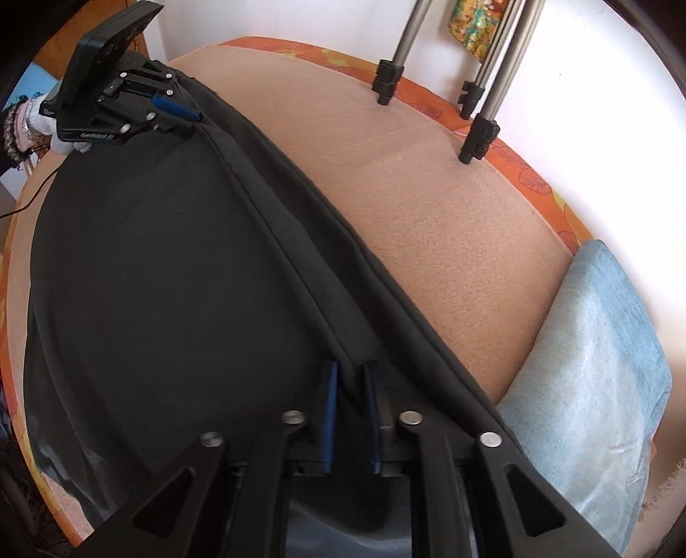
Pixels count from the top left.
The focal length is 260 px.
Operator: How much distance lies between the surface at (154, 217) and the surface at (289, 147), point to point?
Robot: It comes to 121 mm.
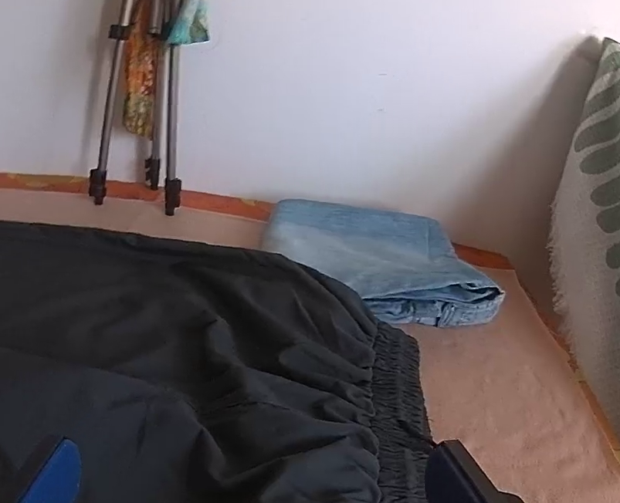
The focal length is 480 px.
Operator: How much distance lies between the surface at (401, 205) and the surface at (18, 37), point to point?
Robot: It comes to 690 mm.
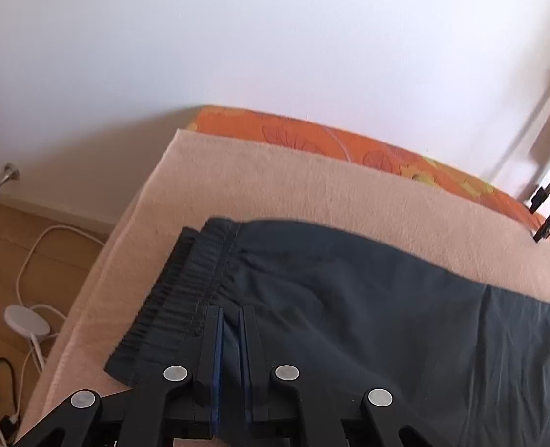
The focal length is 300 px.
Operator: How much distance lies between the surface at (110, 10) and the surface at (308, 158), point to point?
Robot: It comes to 302 mm.
